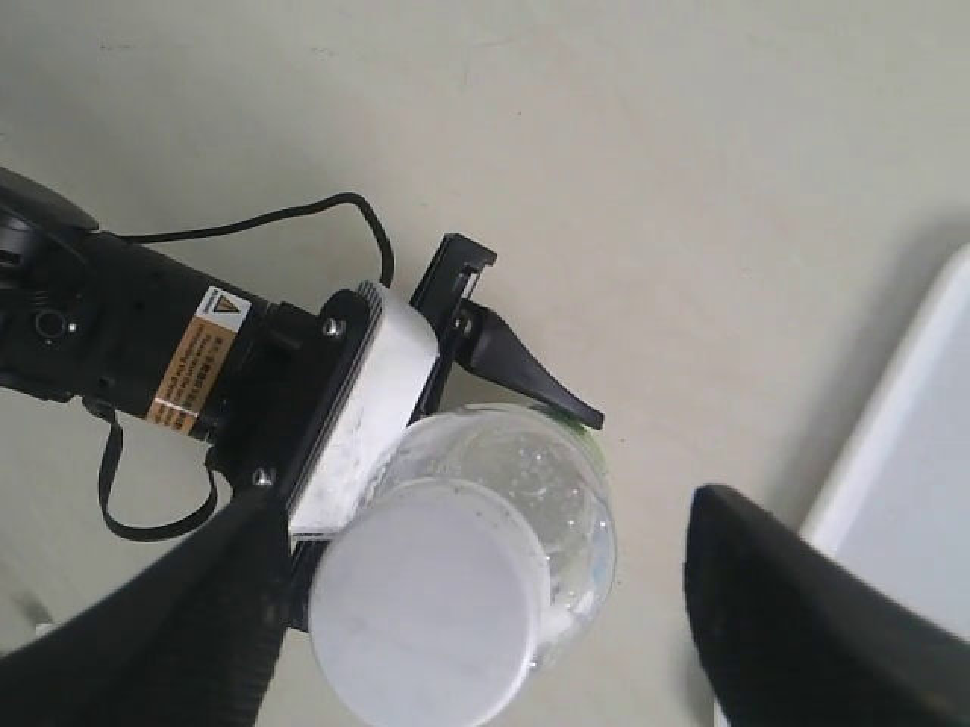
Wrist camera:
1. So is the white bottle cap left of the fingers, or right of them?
Left
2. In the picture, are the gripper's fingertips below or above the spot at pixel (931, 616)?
Above
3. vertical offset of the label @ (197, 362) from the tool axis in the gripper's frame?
0.026 meters down
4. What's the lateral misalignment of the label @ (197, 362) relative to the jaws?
0.098 meters left
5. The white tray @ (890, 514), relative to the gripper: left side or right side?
Right
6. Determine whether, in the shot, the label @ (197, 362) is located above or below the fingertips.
Above
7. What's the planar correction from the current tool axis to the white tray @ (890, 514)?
0.178 meters right, 0.114 meters down
